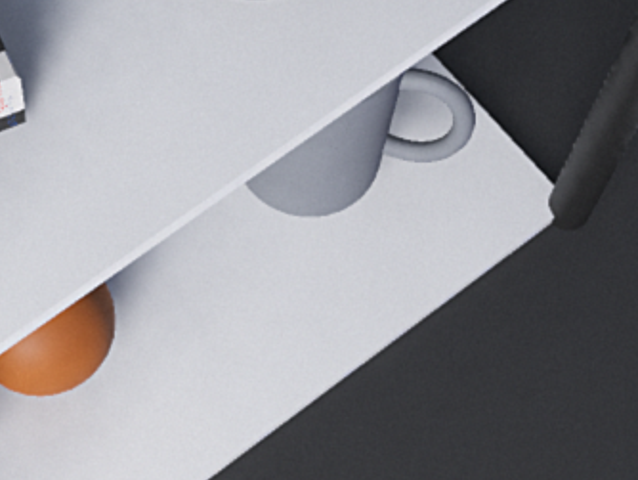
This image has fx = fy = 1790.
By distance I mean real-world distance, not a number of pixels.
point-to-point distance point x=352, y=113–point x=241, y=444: 16.0 cm
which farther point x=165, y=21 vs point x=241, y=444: point x=241, y=444
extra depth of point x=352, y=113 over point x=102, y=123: 23.9 cm
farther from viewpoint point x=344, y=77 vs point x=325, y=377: point x=325, y=377
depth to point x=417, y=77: 78.0 cm
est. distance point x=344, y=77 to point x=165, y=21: 5.6 cm
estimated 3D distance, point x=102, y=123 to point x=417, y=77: 28.0 cm
